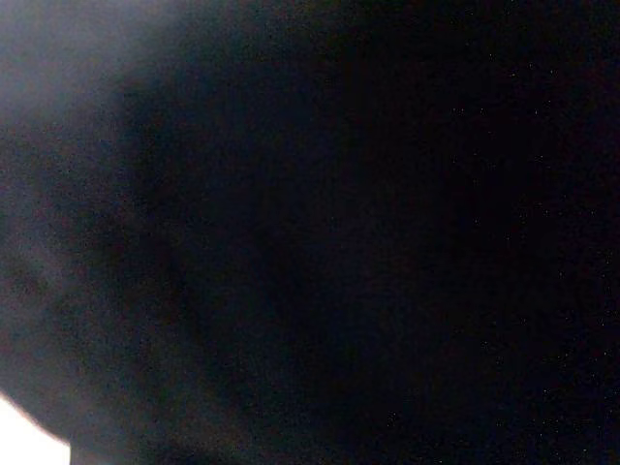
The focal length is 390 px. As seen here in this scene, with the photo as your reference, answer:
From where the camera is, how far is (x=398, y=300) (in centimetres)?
9.6

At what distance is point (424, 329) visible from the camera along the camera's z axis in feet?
0.283

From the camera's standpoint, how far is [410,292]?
0.096 metres

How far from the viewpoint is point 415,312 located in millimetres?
87
